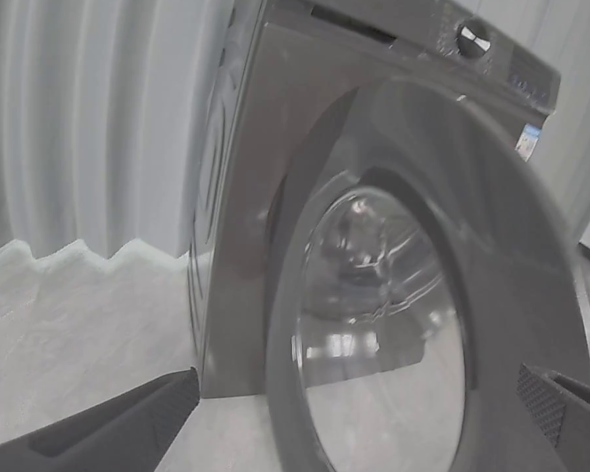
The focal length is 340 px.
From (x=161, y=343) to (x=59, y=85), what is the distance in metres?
0.68

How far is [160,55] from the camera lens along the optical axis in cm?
78.2

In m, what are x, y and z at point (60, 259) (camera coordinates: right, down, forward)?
(-0.705, 0.083, 0.943)

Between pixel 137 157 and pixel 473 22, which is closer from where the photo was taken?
pixel 473 22

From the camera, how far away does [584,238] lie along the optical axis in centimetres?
204.3

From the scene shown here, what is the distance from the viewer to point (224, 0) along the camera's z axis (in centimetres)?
71.0

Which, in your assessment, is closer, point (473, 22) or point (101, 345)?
point (473, 22)

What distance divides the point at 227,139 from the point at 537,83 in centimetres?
55.8

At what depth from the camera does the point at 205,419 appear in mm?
673

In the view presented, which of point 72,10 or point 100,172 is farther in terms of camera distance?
point 100,172

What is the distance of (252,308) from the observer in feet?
1.92

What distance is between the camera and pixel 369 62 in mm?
404

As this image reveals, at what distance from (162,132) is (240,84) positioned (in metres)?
0.57

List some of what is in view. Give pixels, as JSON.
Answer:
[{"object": "door", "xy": [439, 355]}]

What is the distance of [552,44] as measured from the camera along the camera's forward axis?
106.9cm

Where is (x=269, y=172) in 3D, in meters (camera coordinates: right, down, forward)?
(-0.036, -0.084, 0.457)

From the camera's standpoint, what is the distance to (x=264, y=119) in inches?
16.39

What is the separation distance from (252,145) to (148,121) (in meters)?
0.59
